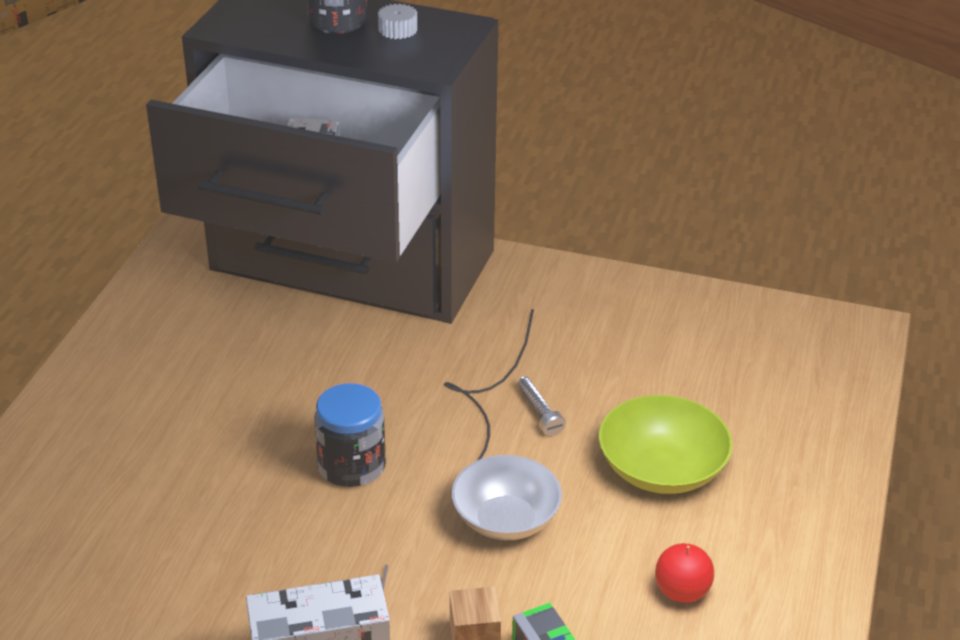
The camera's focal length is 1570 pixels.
Is the spot at (480, 194) at a shallower depth than the jar at (350, 435)? (yes/no) No.
How far is the gear at (397, 21) from me, looking through this camera? (in metres) Number only. 1.89
In terms of distance to the camera, which is greater: the spot at (146, 612) or the spot at (227, 309)? spot at (227, 309)
Tell me the distance from the camera to the bolt at (547, 416). (in metres) Number only. 1.85
Are the camera and the bowl at (665, 443) separated by more than 3.9 meters? (yes/no) No.
what is distance between the spot at (480, 194) and the gear at (397, 21)
(in metres) Number only. 0.26
How far would I have to move to get from the bowl at (665, 443) to the bolt at (547, 416) in a straight line? (in metres) Number only. 0.14
